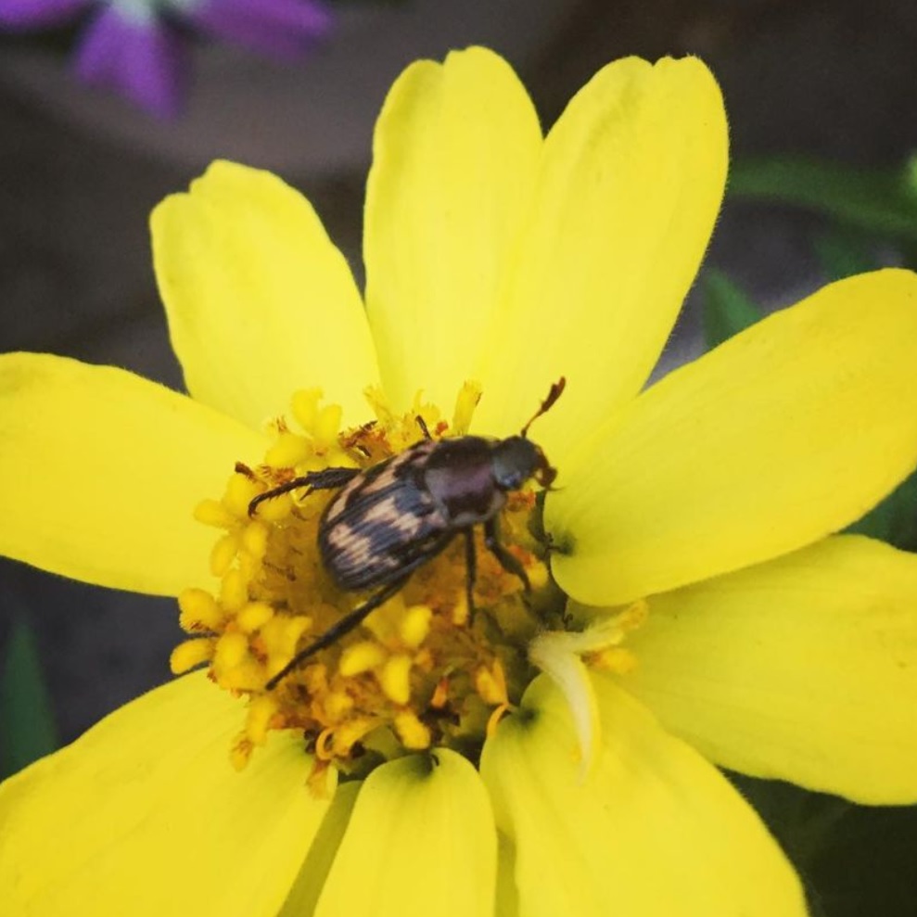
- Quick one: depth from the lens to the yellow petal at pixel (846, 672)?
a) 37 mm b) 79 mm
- b
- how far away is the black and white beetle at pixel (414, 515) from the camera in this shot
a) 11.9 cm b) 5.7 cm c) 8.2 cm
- c
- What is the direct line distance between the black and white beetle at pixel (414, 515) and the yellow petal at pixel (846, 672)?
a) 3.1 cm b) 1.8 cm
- b
